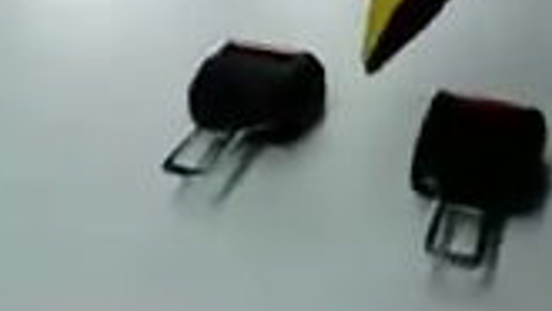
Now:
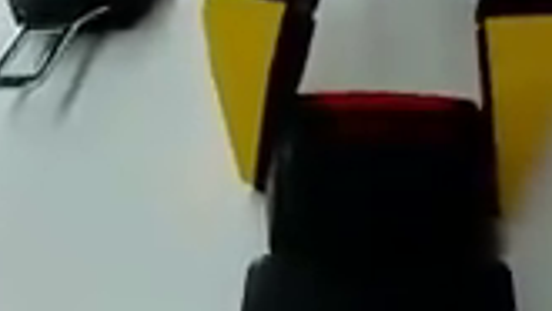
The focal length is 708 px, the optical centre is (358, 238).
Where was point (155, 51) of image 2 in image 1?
[299, 168]
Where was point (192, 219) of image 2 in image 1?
[303, 309]
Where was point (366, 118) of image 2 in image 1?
moved
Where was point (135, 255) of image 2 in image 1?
out of view
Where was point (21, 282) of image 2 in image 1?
out of view
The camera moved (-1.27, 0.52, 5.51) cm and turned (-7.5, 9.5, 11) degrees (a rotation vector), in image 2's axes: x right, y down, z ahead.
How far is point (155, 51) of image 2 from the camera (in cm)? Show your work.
In image 1: (299, 168)
Lens distortion: too large to triangulate
Estimated depth ≈ 21.7 cm
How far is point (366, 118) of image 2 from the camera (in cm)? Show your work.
In image 1: it moved, so can't triangulate
Estimated depth ≈ 15.6 cm
